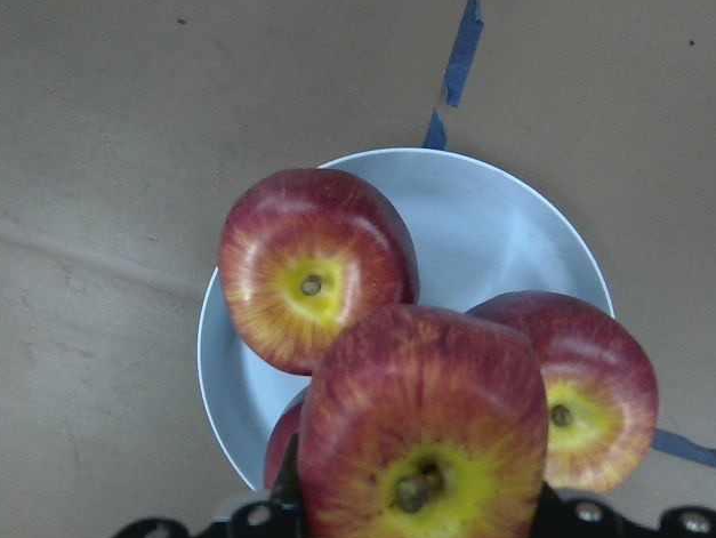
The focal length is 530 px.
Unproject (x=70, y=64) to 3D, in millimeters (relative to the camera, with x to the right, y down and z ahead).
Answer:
(-133, -94, 244)

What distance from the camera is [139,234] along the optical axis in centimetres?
24.9

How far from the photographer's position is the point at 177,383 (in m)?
0.255

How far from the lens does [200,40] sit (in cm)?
23.9

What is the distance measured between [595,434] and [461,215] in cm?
10.2

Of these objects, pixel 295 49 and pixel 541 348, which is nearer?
pixel 541 348

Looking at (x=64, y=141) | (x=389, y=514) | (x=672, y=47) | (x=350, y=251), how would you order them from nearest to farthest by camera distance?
(x=389, y=514) → (x=350, y=251) → (x=672, y=47) → (x=64, y=141)

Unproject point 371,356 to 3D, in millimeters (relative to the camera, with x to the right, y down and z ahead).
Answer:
(3, 19, 113)

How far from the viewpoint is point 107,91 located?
244mm

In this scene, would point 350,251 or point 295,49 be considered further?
point 295,49

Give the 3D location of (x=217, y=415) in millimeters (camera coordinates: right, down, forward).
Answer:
(-63, 65, 237)

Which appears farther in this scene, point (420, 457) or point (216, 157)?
point (216, 157)

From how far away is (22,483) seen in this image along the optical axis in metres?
0.266

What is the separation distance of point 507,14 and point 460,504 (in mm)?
205

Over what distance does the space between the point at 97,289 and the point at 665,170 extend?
265 millimetres

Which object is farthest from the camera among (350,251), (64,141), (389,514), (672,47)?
(64,141)

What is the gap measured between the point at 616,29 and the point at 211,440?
10.34 inches

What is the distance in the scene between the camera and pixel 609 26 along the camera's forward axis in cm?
22.8

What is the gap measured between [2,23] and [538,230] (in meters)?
0.261

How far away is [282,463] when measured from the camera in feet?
0.448

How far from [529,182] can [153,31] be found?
0.598 ft

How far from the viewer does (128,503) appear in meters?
0.263

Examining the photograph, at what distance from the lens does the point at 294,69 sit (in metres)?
0.238
